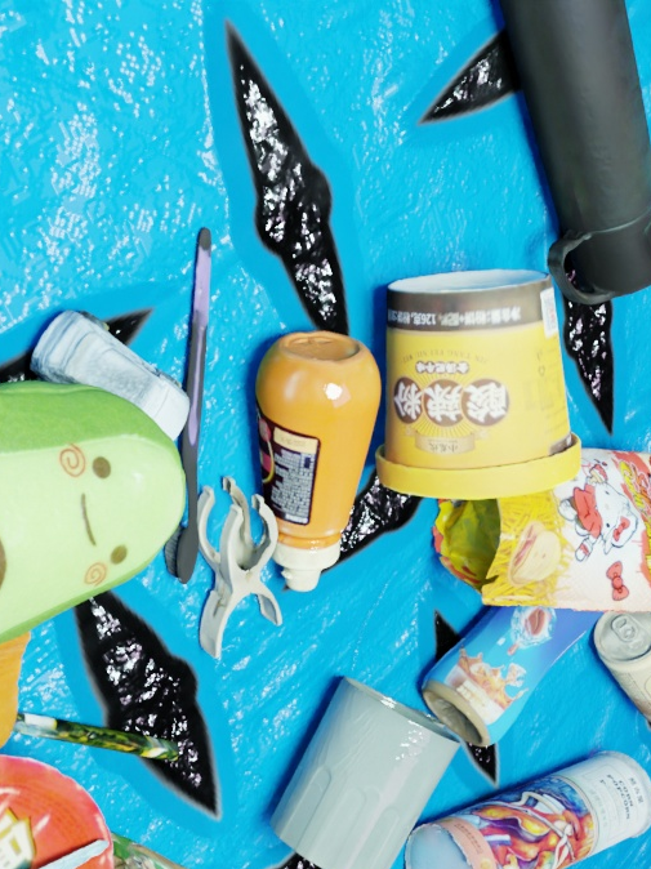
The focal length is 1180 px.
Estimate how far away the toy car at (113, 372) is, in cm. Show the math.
Opposite edges: (39, 337), (189, 408)
Physical size across the line of sight ≈ 8.0 cm
Size in the image = sqrt((189 - 39)^2 + (408 - 337)^2) = 166 px
Distance from the camera = focal length * physical size / size in the image = 1180 * 8.0 / 166 = 56.9 cm
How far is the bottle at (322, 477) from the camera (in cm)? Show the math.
Opposite edges: (314, 331), (314, 588)
Physical size across the line of sight ≈ 14.2 cm
Size in the image = 588 - 331 = 257 px
Distance from the camera = focal length * physical size / size in the image = 1180 * 14.2 / 257 = 65.2 cm
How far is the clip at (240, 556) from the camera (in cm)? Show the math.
Opposite edges: (211, 488), (212, 656)
Physical size across the line of sight ≈ 9.3 cm
Size in the image = sqrt((212 - 211)^2 + (656 - 488)^2) = 168 px
Distance from the camera = focal length * physical size / size in the image = 1180 * 9.3 / 168 = 65.3 cm
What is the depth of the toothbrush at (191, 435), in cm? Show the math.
Opposite edges: (200, 230), (179, 581)
Physical size across the line of sight ≈ 18.3 cm
Size in the image = sqrt((200 - 179)^2 + (581 - 230)^2) = 352 px
Distance from the camera = focal length * physical size / size in the image = 1180 * 18.3 / 352 = 61.3 cm
